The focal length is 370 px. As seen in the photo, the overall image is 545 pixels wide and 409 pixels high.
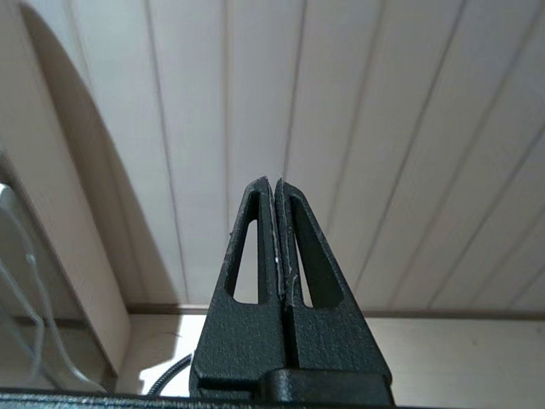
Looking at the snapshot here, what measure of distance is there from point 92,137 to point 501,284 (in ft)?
3.275

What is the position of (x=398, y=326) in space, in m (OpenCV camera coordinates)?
(0.340, 0.332, 1.036)

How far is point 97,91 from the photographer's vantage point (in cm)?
64.8

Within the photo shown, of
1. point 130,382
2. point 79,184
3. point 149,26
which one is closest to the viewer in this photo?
point 149,26

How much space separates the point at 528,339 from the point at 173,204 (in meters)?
0.947

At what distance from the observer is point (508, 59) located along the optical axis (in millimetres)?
587

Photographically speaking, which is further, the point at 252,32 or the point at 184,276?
the point at 184,276

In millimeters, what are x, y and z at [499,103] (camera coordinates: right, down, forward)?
(366, -165, 633)

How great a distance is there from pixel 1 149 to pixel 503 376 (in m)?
1.136

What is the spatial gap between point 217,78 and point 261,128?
0.399ft

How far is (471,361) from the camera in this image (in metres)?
0.959

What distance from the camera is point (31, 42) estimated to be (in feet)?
1.942

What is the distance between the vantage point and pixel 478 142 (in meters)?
0.685

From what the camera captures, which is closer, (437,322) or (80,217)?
(80,217)

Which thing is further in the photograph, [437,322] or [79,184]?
[437,322]

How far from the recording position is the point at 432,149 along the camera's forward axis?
27.56 inches

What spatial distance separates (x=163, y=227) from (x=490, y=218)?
72.1 cm

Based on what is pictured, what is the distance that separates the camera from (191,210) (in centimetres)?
84.4

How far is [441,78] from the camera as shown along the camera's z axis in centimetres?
61.2

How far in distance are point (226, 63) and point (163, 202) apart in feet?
1.197

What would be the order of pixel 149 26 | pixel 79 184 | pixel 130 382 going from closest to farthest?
pixel 149 26
pixel 79 184
pixel 130 382

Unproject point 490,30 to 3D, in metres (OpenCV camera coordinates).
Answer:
(0.312, -0.251, 0.560)

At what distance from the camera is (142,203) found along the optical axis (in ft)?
2.752
